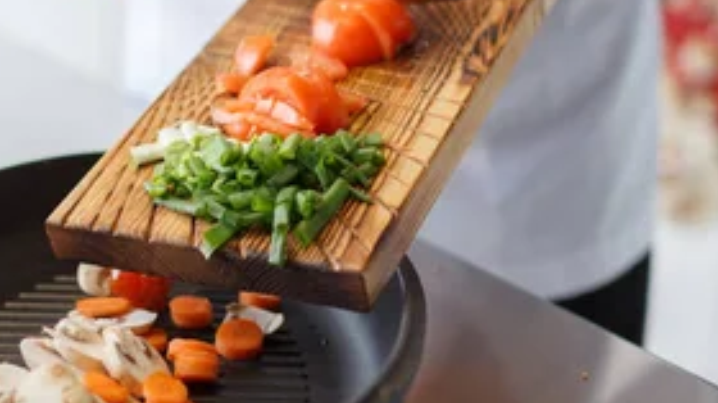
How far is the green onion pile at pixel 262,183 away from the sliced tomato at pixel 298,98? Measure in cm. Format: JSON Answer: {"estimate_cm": 6.5}
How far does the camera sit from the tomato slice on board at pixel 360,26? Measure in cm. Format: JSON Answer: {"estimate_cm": 123.3}
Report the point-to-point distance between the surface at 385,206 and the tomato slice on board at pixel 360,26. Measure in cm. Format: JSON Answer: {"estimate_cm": 15.5}
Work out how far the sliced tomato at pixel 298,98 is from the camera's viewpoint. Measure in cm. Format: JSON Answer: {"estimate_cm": 116.0}
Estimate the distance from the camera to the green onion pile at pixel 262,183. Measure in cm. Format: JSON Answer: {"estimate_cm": 111.3}
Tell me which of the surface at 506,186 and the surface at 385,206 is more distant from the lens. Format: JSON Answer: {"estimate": "surface at 506,186"}
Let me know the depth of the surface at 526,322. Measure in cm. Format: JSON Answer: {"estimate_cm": 122.4}
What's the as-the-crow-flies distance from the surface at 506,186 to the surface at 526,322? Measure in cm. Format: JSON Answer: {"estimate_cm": 34.9}
